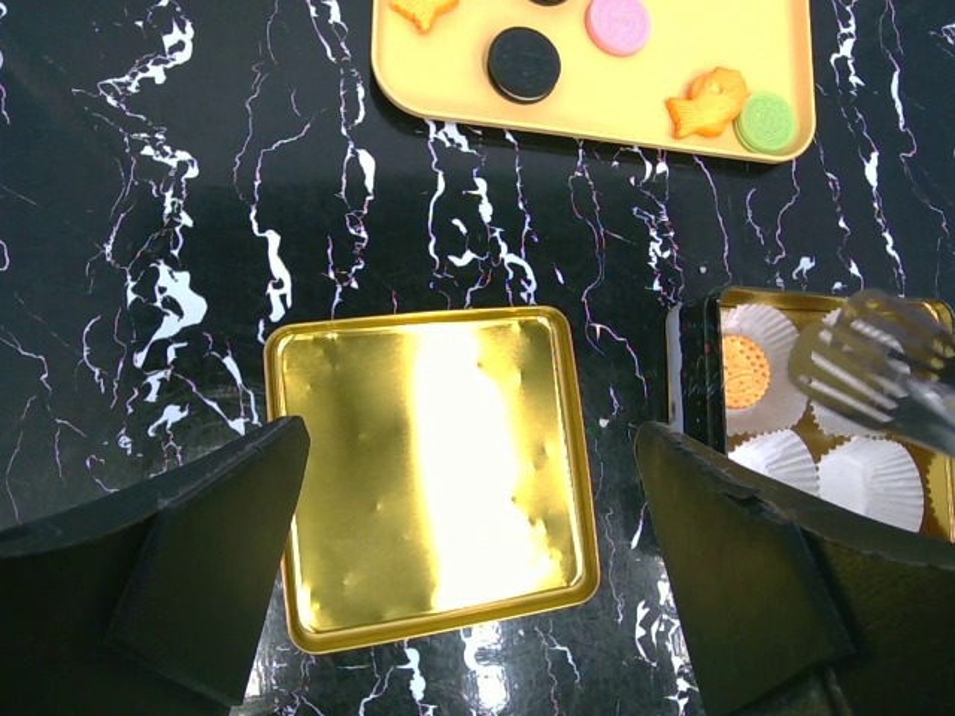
(1) Would someone who claims the orange fish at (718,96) lies right of the image centre be mistaken?
Solution: No
(2) Relative to the orange fish, is the camera's pointing error a leftward one?
Solution: Yes
